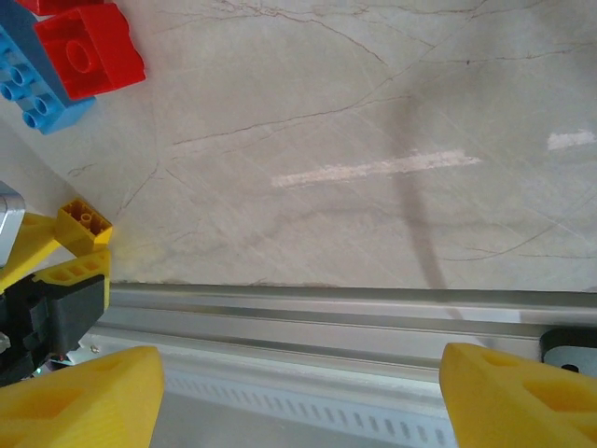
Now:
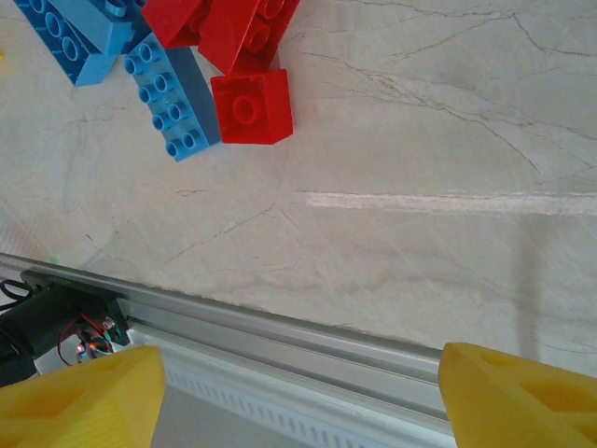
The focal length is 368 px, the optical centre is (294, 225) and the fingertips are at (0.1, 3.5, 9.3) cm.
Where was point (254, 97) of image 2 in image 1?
[83, 39]
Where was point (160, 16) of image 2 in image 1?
out of view
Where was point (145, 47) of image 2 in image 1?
out of view
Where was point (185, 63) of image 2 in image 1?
[11, 17]
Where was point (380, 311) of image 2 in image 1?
[286, 258]
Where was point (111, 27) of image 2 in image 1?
out of view
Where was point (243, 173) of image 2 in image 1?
[120, 136]
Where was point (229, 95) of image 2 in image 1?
[59, 42]
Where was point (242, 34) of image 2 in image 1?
out of view
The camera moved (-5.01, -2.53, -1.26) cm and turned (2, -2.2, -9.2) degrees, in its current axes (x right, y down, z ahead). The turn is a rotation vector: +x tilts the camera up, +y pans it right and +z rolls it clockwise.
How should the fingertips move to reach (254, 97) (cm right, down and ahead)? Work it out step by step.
Match in image 1: (83, 39)
Lens distortion: small
With the camera's turn undone = (83, 39) rotated by (-2, 2.2, 9.2) degrees = (135, 29)
Shift in x = 135 - 254 = -119 px
Pixels from centre = 135 - 294 = -159 px
Depth = (focal length · move right - pixels from centre · move ahead) / shift = (368 · (-5.01) - (-159) · (-1.26)) / (-119) = (-1843.68 - 200.34) / (-119) = -2044.02 / (-119) = 17.2 cm
Right of the camera = (x - centre x) · depth / focal length = (254 - 294) · 17.2 / 368 = -1.9 cm
Down from the camera = (y - centre y) · depth / focal length = (97 - 225) · 17.2 / 368 = -6.0 cm
Offset = (right, down, depth) - fingertips = (-1.9, -6.0, 17.2) - (0.1, 3.5, 9.3) = (-2.0, -9.5, 7.9) cm
Is that point where the fingertips would close? no
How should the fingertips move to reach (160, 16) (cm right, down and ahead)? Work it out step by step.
Match in image 1: out of view, so can't triangulate
Depth ≈ 16.2 cm
Right of the camera = (x - centre x) · depth / focal length = (160 - 294) · 16.2 / 368 = -5.9 cm
Down from the camera = (y - centre y) · depth / focal length = (16 - 225) · 16.2 / 368 = -9.2 cm
Offset = (right, down, depth) - fingertips = (-5.9, -9.2, 16.2) - (0.1, 3.5, 9.3) = (-6.0, -12.7, 6.9) cm
Is that point where the fingertips would close? no
